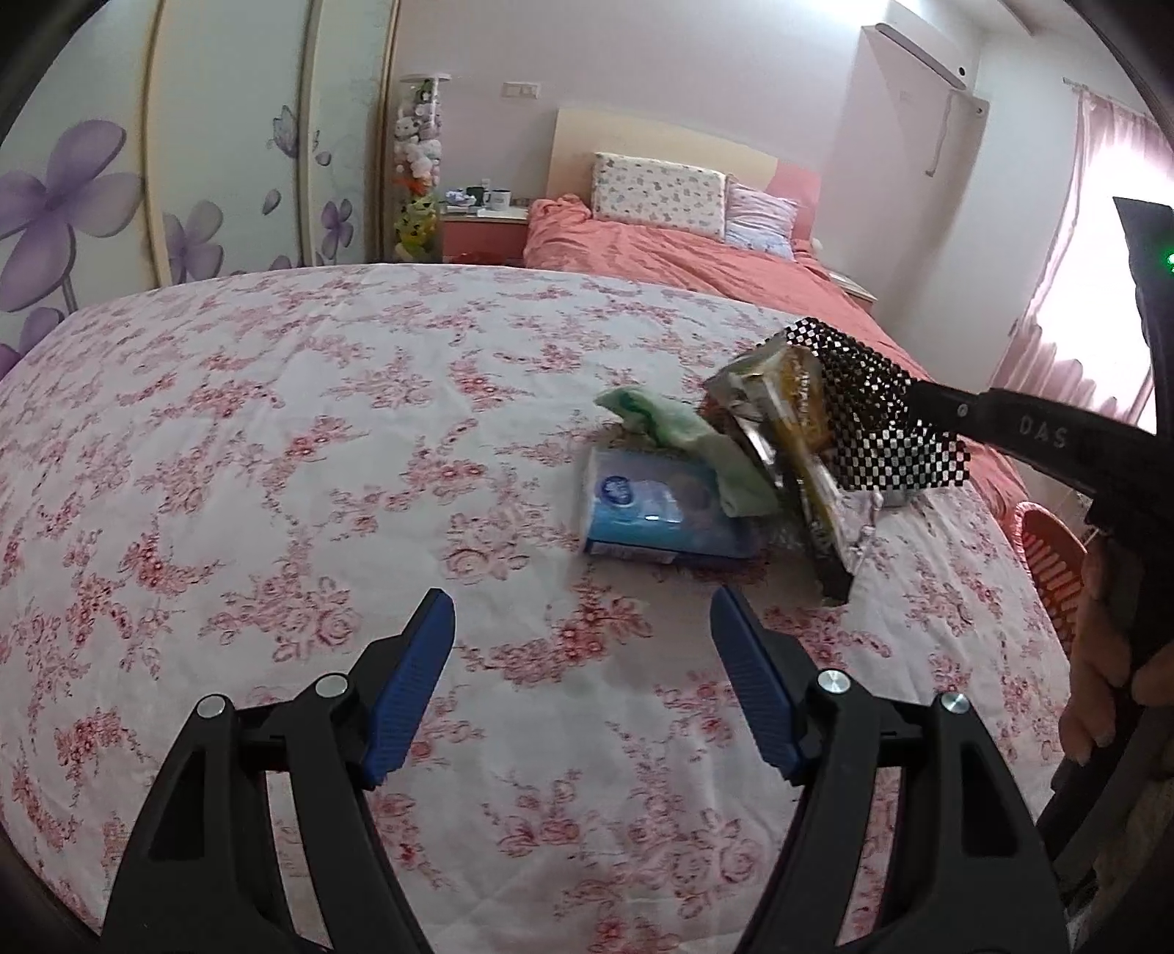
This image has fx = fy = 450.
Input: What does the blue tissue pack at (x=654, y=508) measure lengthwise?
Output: About 7.3cm, I think.
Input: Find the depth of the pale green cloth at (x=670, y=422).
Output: The camera is 20.4cm from the pale green cloth at (x=670, y=422).
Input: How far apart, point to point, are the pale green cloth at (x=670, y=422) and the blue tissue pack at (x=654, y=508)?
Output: My estimate is 4.2cm.
